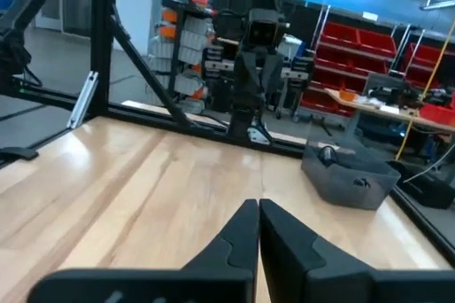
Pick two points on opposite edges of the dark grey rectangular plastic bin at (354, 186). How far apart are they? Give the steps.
Real size ≈ 19.8 cm
Opposite edges: (306, 144), (382, 201)
Apparent size = sqrt((382 - 306)^2 + (201 - 144)^2) = 95 px
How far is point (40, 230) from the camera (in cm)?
33.4
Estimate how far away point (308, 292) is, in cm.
5.6
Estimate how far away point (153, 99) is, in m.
2.600
